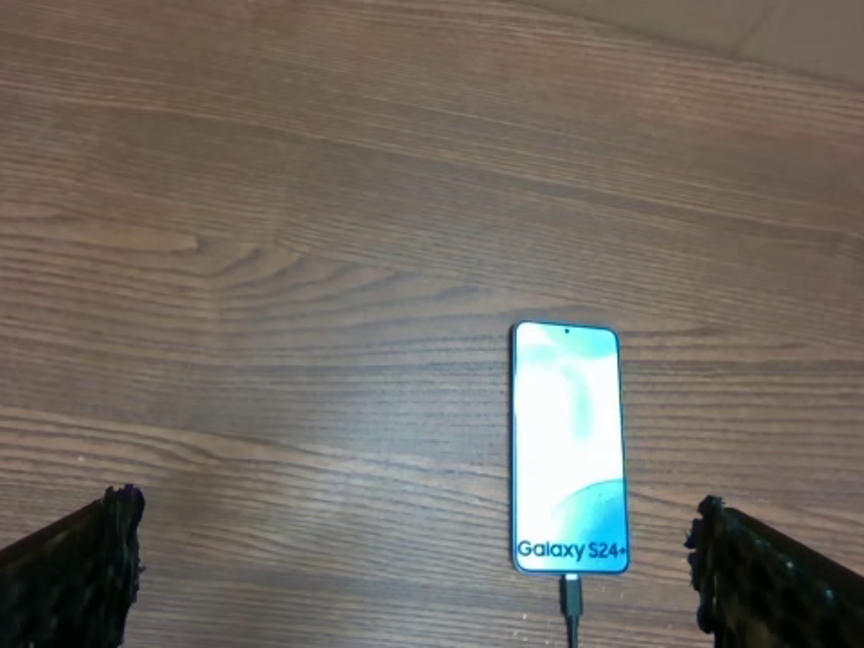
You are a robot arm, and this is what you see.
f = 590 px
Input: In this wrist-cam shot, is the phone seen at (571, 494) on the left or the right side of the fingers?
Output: right
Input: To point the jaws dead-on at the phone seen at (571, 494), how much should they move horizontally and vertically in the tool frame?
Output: 0.093 meters right / 0.184 meters down
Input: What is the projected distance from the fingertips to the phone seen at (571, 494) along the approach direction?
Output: 0.211 meters
